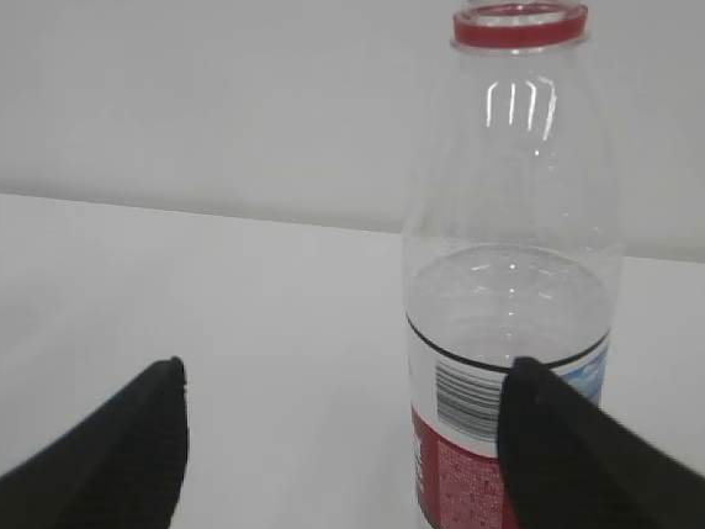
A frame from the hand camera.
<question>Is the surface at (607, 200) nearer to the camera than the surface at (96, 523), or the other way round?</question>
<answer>The surface at (96, 523)</answer>
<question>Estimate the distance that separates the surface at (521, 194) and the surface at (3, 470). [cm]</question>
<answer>About 28.2 cm</answer>
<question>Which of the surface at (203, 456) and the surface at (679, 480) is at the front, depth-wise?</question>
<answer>The surface at (679, 480)</answer>
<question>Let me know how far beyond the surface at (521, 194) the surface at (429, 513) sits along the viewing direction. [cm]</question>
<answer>About 4.5 cm</answer>
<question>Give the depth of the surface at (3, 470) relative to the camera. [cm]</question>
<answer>About 29.9 cm</answer>
